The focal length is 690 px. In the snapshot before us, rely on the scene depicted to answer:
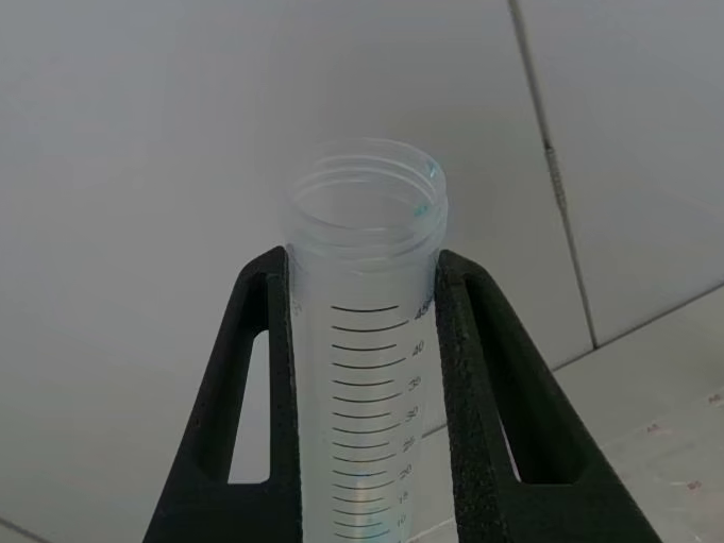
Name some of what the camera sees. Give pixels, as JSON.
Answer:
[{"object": "tube", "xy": [365, 362]}]

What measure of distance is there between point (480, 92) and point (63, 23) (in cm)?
17.9

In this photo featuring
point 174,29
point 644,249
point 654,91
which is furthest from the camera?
point 644,249

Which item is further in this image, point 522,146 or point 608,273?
point 608,273

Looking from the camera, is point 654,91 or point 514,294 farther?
point 514,294

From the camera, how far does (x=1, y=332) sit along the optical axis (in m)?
0.32

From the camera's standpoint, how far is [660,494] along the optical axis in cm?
42.5

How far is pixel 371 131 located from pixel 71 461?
26.7cm

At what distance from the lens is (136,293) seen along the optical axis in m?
0.33

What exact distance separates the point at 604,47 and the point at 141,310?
253mm

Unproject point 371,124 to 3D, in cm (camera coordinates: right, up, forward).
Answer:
(0.4, 6.5, 31.0)

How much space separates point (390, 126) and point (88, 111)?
0.13 m

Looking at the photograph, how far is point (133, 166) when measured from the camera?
0.28 m

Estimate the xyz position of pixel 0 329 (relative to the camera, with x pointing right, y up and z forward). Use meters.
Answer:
(-0.175, -0.028, 0.316)

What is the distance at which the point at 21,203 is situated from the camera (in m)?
0.28

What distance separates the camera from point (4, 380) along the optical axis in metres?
0.34

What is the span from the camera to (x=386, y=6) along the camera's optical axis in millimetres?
276

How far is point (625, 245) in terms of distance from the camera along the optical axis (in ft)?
1.42
